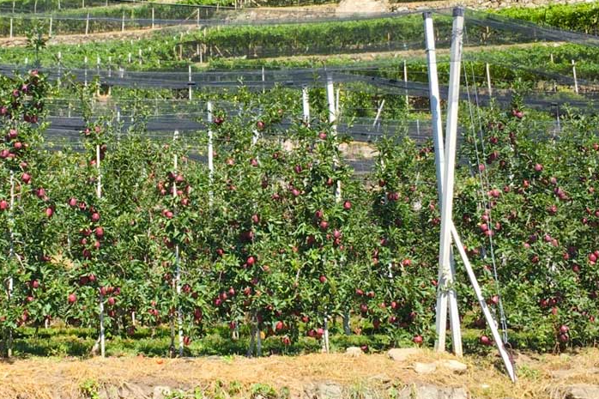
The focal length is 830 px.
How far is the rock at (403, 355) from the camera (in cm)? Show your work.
Edges: (386, 354), (419, 353)
Physical span ≈ 36.1 cm
Span in the image = sqrt((419 - 386)^2 + (354 - 353)^2) = 33 px
Depth = focal length * physical span / span in the image = 830 * 36.1 / 33 = 908.0 cm
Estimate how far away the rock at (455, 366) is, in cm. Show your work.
Edges: (442, 361), (466, 371)
Physical span ≈ 26.9 cm
Span in the image = sqrt((466 - 442)^2 + (371 - 361)^2) = 26 px
Depth = focal length * physical span / span in the image = 830 * 26.9 / 26 = 858.7 cm
